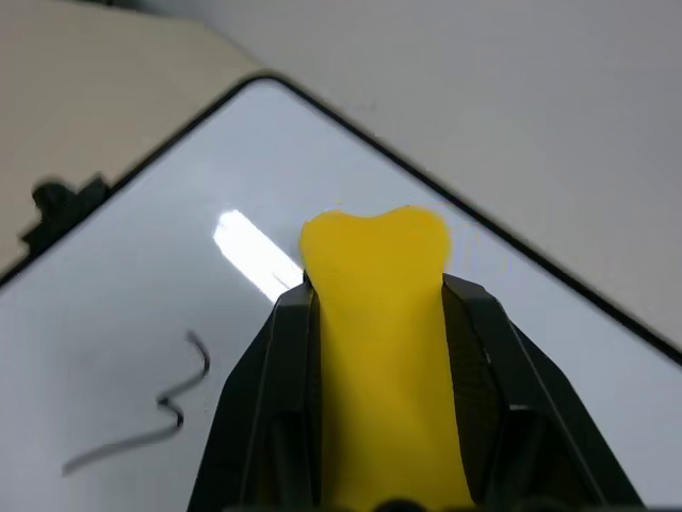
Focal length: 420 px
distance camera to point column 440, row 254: 10.0 centimeters
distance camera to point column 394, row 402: 8.6 centimeters
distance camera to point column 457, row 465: 8.0 centimeters
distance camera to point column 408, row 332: 9.2 centimeters
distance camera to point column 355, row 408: 8.5 centimeters
